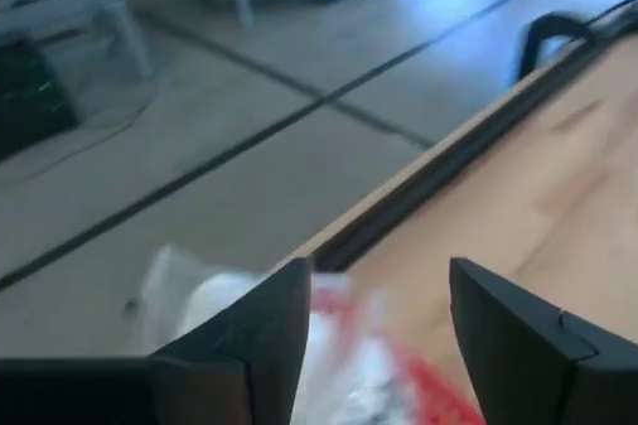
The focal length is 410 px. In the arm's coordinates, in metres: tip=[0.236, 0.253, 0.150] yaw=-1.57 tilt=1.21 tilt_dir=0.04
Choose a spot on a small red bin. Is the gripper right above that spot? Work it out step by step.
Small red bin: pixel (412, 377)
Where the gripper would land: (400, 417)
Error right in the image ≈ 0.008 m
Error up in the image ≈ 0.023 m
Image right, in the arm's axes = (cos(yaw), sin(yaw)) = (cos(-1.57), sin(-1.57)) = (0.001, -1.000)
Image up, in the arm's axes = (-sin(yaw), cos(yaw)) = (1.000, 0.001)
Move = error right × image right + error up × image up = 0.008 × (0.001, -1.000) + 0.023 × (1.000, 0.001) = (0.023, -0.008) m
Target = tip + move = (0.236, 0.253) + (0.023, -0.008) = (0.259, 0.245) m
Distance to move = √(0.023² + (-0.008)²) = 0.024 m
Lined up (within 0.02 m)? 0.024 ≥ 0.02, so no
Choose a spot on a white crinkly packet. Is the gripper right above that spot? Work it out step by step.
White crinkly packet: pixel (196, 300)
Where the gripper would land: (400, 417)
Error right in the image ≈ -0.084 m
Error up in the image ≈ 0.036 m
Image right, in the arm's axes = (cos(yaw), sin(yaw)) = (cos(-1.57), sin(-1.57)) = (0.001, -1.000)
Image up, in the arm's axes = (-sin(yaw), cos(yaw)) = (1.000, 0.001)
Move = error right × image right + error up × image up = -0.084 × (0.001, -1.000) + 0.036 × (1.000, 0.001) = (0.036, 0.084) m
Target = tip + move = (0.236, 0.253) + (0.036, 0.084) = (0.272, 0.337) m
Distance to move = √(0.036² + 0.084²) = 0.091 m
Lined up (within 0.02 m)? 0.091 ≥ 0.02, so no
